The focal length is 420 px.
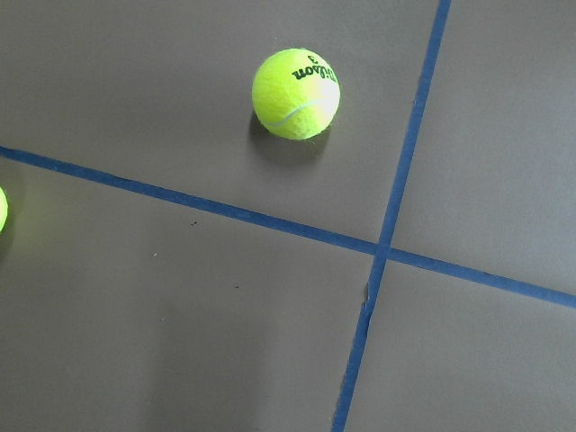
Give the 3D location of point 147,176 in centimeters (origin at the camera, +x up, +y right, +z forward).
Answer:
(3.3, -12.2, 35.8)

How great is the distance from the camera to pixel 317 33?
365mm

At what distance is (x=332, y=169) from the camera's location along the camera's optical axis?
1.165 ft

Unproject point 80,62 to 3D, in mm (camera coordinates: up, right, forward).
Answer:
(135, -185, 368)

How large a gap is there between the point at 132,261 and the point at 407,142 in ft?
0.83

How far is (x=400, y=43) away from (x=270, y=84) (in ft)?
0.45

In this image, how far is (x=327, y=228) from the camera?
35.1 centimetres

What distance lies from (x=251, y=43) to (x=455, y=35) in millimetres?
178

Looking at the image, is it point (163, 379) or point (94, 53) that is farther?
point (94, 53)

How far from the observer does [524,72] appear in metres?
0.36

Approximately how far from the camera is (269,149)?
0.36 meters

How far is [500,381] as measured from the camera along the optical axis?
338 mm

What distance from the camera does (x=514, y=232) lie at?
348 mm

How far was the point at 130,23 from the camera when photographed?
370 mm

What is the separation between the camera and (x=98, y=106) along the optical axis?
0.36m

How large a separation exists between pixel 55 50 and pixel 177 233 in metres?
0.20

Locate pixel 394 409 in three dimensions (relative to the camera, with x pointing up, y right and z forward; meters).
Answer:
(-0.159, 0.086, 0.338)

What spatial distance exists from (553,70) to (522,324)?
21.8cm

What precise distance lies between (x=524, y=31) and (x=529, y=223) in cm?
16.8

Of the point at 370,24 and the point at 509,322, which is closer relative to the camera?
the point at 509,322
